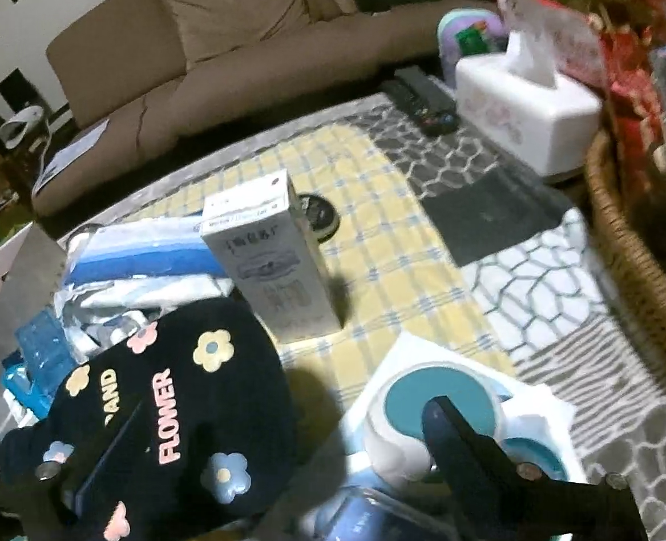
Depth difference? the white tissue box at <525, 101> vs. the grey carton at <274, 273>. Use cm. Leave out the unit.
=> 6.4
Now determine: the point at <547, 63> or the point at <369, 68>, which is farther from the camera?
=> point at <369, 68>
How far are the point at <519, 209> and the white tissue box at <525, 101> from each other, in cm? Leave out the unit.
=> 10.9
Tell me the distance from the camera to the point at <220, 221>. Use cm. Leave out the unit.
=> 18.8
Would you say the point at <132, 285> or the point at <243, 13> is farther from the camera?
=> point at <243, 13>
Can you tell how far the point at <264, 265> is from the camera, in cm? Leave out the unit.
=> 20.9
